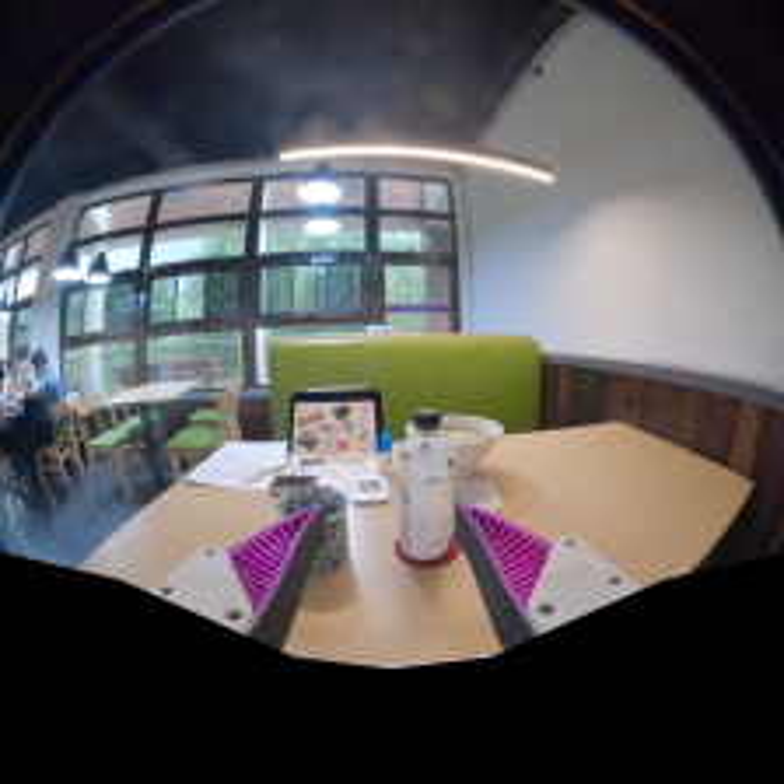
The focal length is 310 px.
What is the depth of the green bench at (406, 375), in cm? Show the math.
Real size: about 40.1 cm
Edge pixels: (406, 334), (406, 421)
Apparent size = 421 - 334 = 87 px
Distance from the camera = focal length * real size / apparent size = 310 * 40.1 / 87 = 142.9 cm
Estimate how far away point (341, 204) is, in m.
2.937
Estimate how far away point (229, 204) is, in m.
2.578
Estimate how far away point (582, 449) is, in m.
0.695
